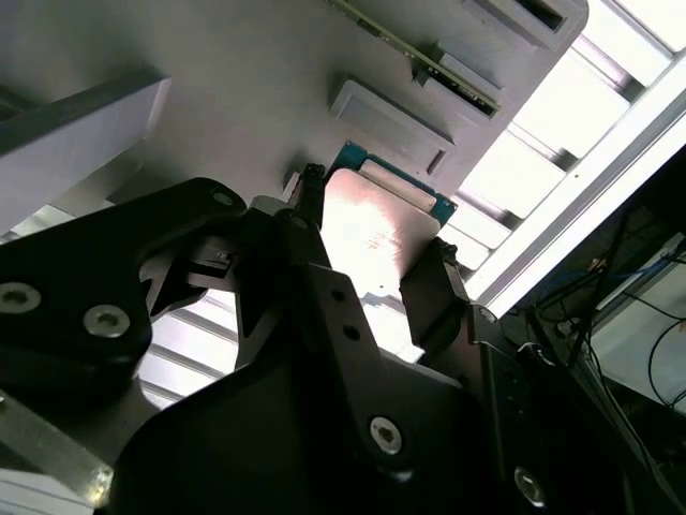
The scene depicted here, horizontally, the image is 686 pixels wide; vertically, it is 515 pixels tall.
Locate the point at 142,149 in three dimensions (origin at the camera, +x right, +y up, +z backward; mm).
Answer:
(-97, 51, -206)

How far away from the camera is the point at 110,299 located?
0.07 metres

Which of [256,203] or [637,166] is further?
[637,166]

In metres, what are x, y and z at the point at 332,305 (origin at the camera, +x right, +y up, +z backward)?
(-0.002, -0.010, -0.083)

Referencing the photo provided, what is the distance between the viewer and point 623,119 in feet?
0.65

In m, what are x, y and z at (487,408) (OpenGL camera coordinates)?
(0.027, -0.029, -0.080)

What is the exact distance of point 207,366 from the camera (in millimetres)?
296

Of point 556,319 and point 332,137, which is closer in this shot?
point 332,137

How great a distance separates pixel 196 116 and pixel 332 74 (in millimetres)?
66

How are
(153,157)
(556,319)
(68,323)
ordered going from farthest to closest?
(556,319) > (153,157) > (68,323)

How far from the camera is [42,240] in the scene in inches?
2.82

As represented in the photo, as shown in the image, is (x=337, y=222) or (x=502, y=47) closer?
(x=337, y=222)

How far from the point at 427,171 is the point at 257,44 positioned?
9.3 centimetres

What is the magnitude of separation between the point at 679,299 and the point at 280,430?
137.9cm

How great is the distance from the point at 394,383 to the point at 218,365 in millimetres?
247

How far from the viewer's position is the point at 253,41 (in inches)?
7.04

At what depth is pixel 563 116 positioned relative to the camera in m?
0.20

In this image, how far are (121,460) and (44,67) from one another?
20.1 cm

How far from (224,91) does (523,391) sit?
0.17 m

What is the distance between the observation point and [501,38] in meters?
0.17

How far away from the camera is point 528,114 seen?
0.20 m

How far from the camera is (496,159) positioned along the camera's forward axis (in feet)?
0.69

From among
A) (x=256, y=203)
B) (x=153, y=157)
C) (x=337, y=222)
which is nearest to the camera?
(x=256, y=203)
